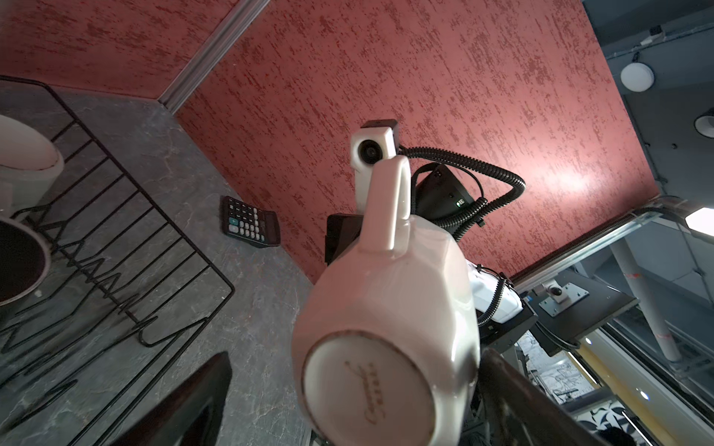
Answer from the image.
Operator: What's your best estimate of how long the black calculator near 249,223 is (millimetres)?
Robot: approximately 151 millimetres
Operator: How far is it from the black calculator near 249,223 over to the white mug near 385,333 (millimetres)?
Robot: approximately 620 millimetres
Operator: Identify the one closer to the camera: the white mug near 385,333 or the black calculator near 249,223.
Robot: the white mug
